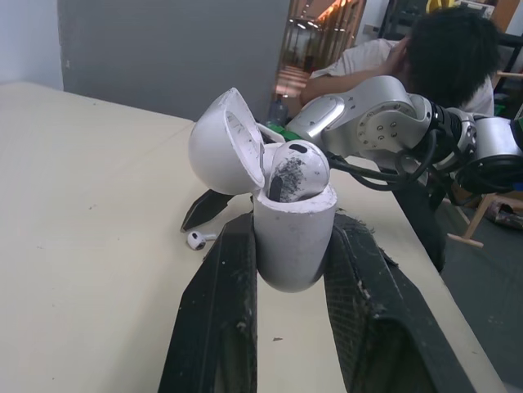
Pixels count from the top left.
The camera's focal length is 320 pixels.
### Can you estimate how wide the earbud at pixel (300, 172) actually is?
1.4 centimeters

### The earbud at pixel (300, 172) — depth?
7.4 centimeters

